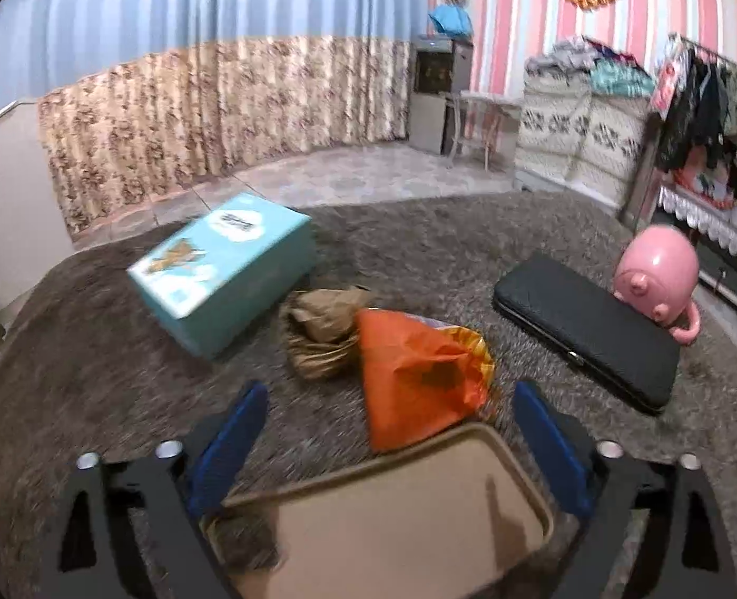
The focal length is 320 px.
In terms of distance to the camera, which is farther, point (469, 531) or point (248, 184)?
point (248, 184)

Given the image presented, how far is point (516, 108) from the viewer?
73.06 inches

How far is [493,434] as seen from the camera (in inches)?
5.60

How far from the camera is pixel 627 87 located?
100.2cm

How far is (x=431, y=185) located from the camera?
1.842 metres

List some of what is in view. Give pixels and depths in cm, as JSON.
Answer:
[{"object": "tan phone case", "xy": [389, 534], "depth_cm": 11.0}, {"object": "crumpled orange plastic wrapper", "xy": [420, 376], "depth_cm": 13.7}]

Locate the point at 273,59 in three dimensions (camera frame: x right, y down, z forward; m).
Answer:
(-0.667, -1.604, 1.684)

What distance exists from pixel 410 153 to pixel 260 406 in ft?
8.620

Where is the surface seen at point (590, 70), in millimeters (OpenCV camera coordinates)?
(1204, -1272, 1142)

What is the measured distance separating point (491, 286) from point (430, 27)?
2.897 metres

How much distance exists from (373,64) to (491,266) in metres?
2.602

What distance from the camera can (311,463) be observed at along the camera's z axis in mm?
137

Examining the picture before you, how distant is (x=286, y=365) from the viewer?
0.588ft

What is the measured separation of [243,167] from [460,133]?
5.518 feet

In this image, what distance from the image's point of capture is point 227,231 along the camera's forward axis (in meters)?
0.193

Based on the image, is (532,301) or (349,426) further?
(532,301)

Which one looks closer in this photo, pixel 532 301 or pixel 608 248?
pixel 532 301

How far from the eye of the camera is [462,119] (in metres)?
2.231
